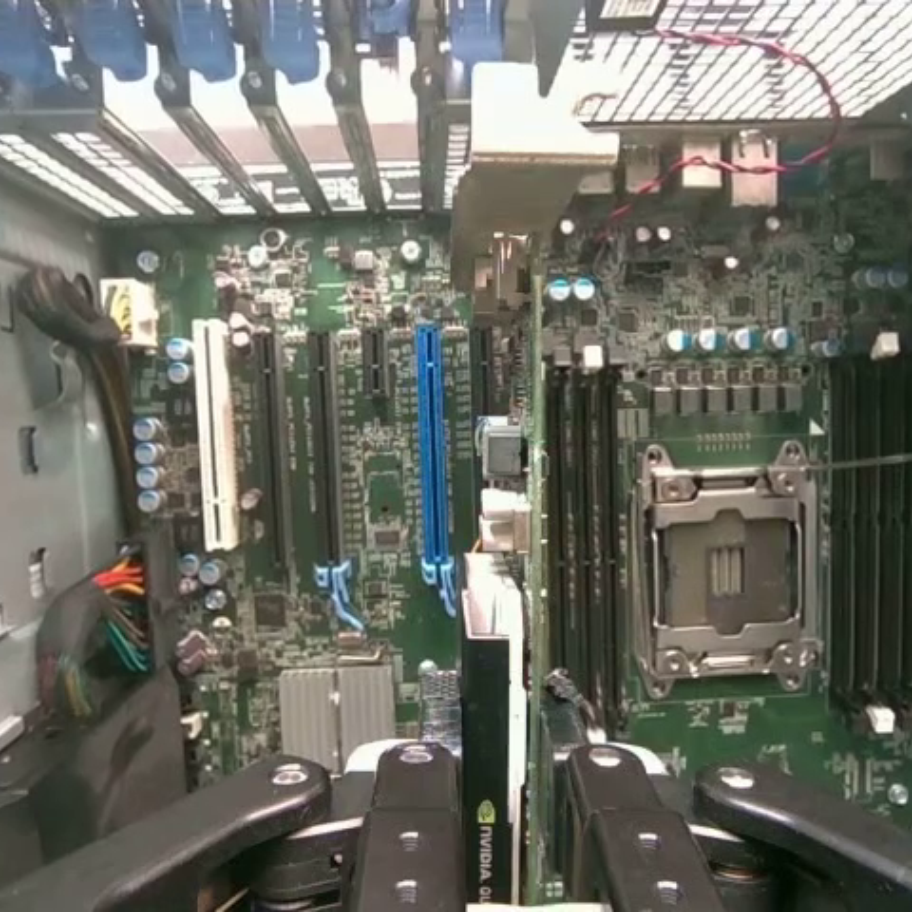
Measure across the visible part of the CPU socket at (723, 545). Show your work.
Physical span ≈ 8.3 cm
Opposite edges: (722, 470), (727, 675)
Apparent span = sqrt((727 - 722)^2 + (675 - 470)^2) = 205 px
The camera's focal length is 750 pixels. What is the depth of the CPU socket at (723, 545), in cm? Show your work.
Depth = focal length * physical span / apparent span = 750 * 8.3 / 205 = 30.4 cm
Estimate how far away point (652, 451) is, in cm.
29.6
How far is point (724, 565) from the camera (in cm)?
29.9
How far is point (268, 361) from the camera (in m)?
0.282
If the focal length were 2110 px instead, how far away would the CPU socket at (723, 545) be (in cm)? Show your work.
Depth = focal length * physical span / apparent span = 2110 * 8.3 / 205 = 85.4 cm
